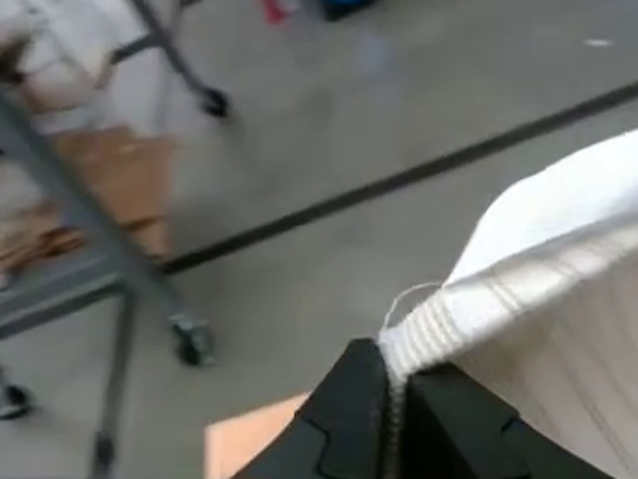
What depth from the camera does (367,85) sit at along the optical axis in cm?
219.0

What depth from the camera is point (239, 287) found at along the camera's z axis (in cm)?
171.5

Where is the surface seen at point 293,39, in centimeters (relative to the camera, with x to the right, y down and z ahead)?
(-11.5, -87.3, 266.2)

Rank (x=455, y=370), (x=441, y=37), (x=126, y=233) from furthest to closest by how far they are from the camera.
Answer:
(x=441, y=37) > (x=126, y=233) > (x=455, y=370)

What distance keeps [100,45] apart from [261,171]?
0.79m

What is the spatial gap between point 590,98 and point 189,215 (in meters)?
1.29

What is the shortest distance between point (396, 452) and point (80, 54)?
2.37m

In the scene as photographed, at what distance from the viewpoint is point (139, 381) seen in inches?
63.34

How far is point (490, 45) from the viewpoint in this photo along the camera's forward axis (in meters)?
2.06

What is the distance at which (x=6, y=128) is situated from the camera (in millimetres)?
1070

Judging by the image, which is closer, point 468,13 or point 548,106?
point 548,106

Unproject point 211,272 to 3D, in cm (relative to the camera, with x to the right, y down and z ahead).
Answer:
(-32.5, 10.2, 180.9)

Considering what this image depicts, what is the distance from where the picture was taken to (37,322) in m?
1.97

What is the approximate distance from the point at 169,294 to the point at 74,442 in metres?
0.50

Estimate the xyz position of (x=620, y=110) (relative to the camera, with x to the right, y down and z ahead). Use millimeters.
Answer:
(804, -345, 1614)

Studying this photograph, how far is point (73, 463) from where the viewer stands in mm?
1499

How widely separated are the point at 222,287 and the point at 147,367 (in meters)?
0.31

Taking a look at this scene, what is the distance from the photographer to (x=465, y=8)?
2286 mm

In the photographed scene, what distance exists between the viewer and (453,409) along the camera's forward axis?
0.07 m

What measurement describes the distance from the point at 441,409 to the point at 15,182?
1.69m

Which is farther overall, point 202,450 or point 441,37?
point 441,37

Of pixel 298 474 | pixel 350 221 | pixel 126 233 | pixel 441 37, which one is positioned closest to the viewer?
pixel 298 474

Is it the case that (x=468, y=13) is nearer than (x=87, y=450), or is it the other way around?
(x=87, y=450)
